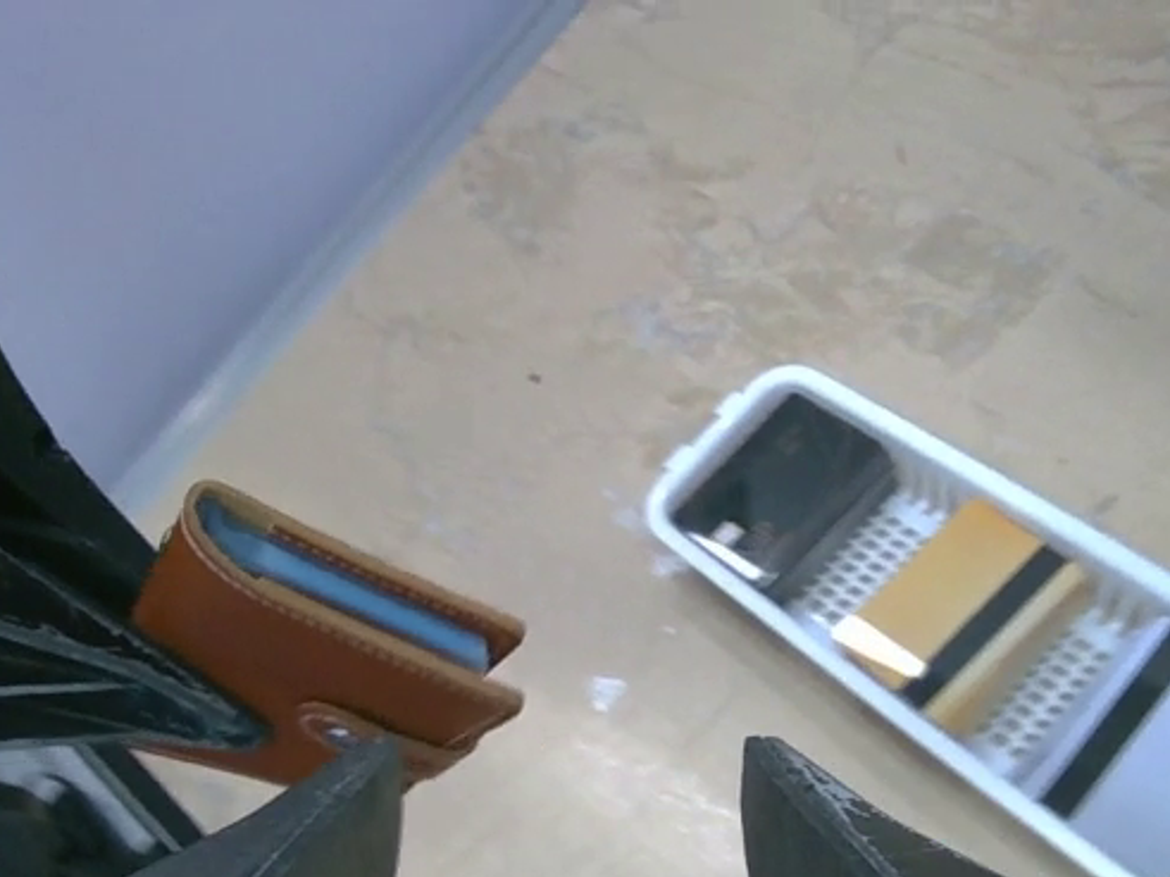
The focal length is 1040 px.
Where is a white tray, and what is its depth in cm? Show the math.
Pixel: (1137, 594)
Edges: (929, 751), (1073, 517)
Apparent size = sqrt((1073 - 929)**2 + (751 - 517)**2) = 275 px
Actual size ~ 11.0 cm
Distance from the camera = focal length * actual size / apparent size = 1040 * 11.0 / 275 = 41.6 cm
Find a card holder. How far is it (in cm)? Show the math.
Pixel: (346, 685)
Edges: (142, 596), (473, 748)
Apparent size = sqrt((473 - 142)**2 + (748 - 596)**2) = 364 px
Actual size ~ 7.6 cm
Distance from the camera = focal length * actual size / apparent size = 1040 * 7.6 / 364 = 21.7 cm
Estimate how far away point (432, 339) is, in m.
0.625
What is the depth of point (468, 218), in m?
0.661
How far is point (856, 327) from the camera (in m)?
0.524
